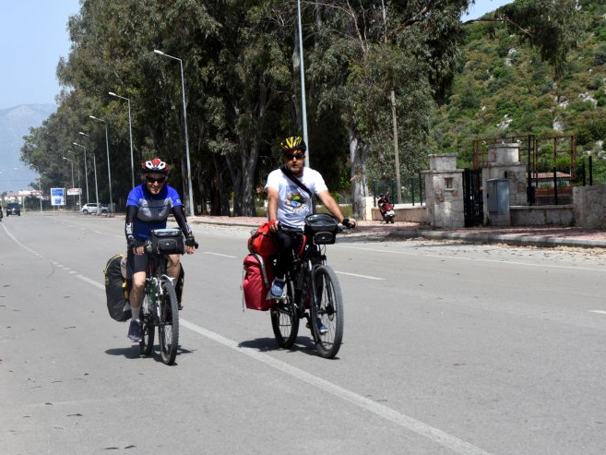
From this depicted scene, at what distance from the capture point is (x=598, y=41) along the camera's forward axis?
258 ft

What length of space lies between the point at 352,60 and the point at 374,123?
261 cm

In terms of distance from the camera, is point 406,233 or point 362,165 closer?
point 406,233

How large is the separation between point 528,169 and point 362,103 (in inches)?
361

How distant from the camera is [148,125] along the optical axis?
68.3m

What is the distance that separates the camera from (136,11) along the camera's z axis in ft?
195

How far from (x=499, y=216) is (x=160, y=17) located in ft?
98.2

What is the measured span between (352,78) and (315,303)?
30.5 metres

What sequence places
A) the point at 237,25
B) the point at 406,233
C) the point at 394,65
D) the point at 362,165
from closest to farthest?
the point at 406,233
the point at 394,65
the point at 362,165
the point at 237,25

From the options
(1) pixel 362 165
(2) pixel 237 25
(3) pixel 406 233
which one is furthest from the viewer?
(2) pixel 237 25

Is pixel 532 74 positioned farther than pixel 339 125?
Yes

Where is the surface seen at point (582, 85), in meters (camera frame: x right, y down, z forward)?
(20.47, -10.40, 71.94)

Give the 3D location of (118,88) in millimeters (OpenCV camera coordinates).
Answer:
(-13697, -10341, 73147)

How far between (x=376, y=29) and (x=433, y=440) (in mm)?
34964

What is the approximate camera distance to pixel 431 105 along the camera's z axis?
39.4m

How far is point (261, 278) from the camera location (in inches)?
338

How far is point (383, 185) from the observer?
139 feet

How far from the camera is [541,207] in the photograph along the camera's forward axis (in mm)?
27772

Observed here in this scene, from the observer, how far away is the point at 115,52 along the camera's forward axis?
69582mm

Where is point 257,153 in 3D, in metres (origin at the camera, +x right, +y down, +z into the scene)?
(-2.50, -4.08, 54.45)

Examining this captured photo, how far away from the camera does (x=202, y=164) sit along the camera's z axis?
65.0 meters

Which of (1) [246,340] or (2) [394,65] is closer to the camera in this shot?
(1) [246,340]

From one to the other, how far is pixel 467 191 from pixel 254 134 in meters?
23.6
